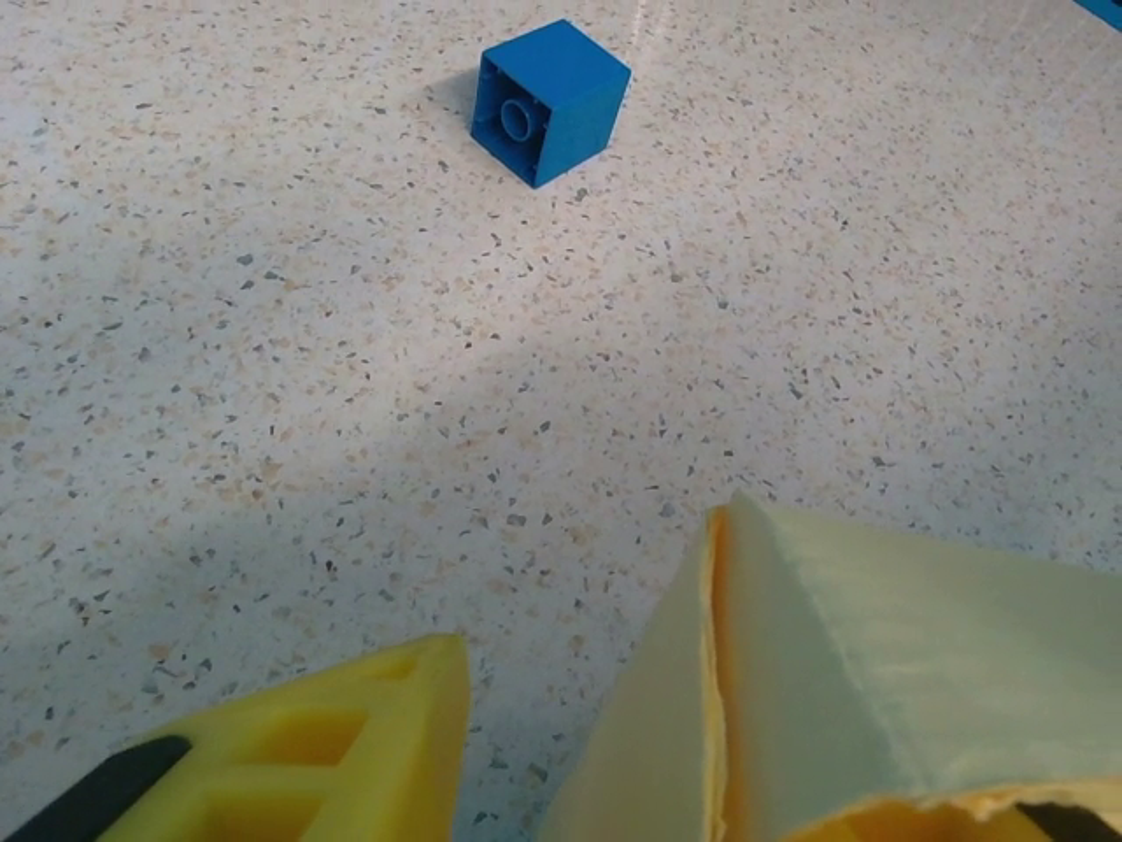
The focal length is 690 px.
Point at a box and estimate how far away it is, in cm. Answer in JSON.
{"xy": [877, 667], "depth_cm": 5.9}
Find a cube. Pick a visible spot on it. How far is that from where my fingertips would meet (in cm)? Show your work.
Where the fingertips would meet: pixel (570, 670), depth: about 9.3 cm
Cube: pixel (551, 100), depth: about 20.4 cm
Ahead = object depth - fingertip depth = 20.4 - 9.3 = 11.1 cm
Right of the fingertips: about -0.4 cm
Down from the fingertips: about -13.0 cm
Total distance = sqrt(ahead^2 + right^2 + down^2) = sqrt(11.1^2 + (-0.4)^2 + (-13.0)^2) = 17.1 cm
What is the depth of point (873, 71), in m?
0.32
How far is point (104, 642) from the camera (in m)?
0.14
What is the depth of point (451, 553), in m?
0.16
